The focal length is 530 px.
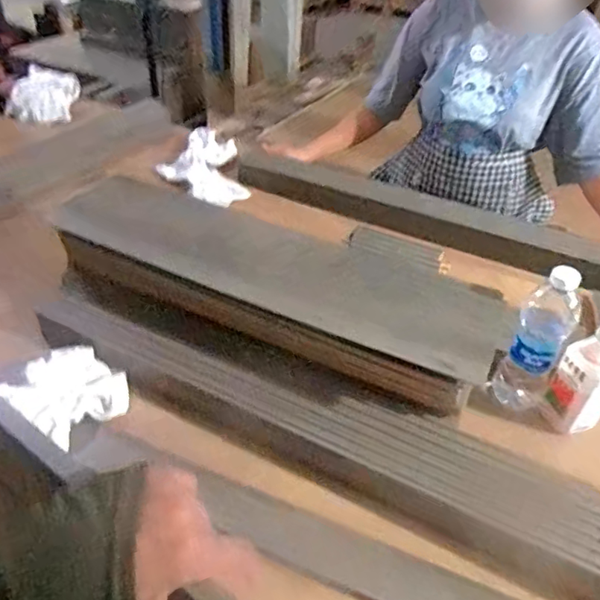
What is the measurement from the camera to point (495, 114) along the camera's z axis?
1.105 meters

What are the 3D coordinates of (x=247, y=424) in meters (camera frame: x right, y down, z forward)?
(-0.070, 0.163, 0.698)

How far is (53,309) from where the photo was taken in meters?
0.803

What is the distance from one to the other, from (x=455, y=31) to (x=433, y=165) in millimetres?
275

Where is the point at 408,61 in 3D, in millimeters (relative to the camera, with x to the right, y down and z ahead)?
(244, -539, 1201)

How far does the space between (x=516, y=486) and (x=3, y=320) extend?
0.760m

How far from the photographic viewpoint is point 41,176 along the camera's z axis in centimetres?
118.5

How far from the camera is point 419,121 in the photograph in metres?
1.280

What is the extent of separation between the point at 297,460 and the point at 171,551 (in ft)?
1.303

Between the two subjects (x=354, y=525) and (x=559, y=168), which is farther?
(x=559, y=168)

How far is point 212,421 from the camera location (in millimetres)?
710

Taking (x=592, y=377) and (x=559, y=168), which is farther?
(x=559, y=168)

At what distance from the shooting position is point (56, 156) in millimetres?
1207

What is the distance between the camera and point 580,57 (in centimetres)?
105.5

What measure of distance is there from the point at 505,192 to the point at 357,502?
2.704 ft

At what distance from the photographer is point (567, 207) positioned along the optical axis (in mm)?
1442

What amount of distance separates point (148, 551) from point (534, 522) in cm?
46.4

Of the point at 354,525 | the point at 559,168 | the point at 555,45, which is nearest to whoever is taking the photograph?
the point at 354,525

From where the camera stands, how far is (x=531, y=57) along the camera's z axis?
3.501 feet

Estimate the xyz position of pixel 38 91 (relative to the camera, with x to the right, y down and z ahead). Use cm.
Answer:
(-67.7, -53.9, 135.1)

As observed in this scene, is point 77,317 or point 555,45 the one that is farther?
point 555,45

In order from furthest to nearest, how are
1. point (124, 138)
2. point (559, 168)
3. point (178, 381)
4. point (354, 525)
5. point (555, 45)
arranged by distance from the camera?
point (124, 138) > point (559, 168) > point (555, 45) > point (178, 381) > point (354, 525)

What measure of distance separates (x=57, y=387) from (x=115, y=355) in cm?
9.8
